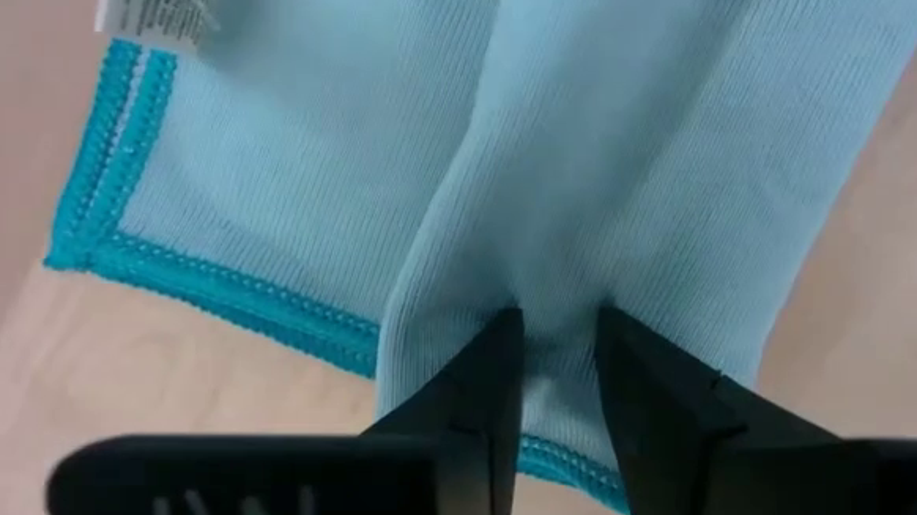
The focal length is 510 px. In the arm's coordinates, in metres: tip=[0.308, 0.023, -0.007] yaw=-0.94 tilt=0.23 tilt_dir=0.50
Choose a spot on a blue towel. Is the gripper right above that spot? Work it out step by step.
Blue towel: at (624, 163)
Where the gripper would land: (549, 333)
Error right in the image: about 0.015 m
Error up in the image: about 0.036 m
Image right, in the arm's axes = (cos(yaw), sin(yaw)) = (cos(-0.94), sin(-0.94)) = (0.590, -0.808)
Image up, in the arm's axes = (-sin(yaw), cos(yaw)) = (0.808, 0.590)
Move = error right * image right + error up * image up = 0.015 * (0.590, -0.808) + 0.036 * (0.808, 0.590) = (0.038, 0.009) m
Goal = tip + move = (0.308, 0.023) + (0.038, 0.009) = (0.346, 0.032) m
Length of the move = sqrt(0.038^2 + 0.009^2) = 0.039 m
Lined up (within 0.02 m)? 0.039 >= 0.02, so no
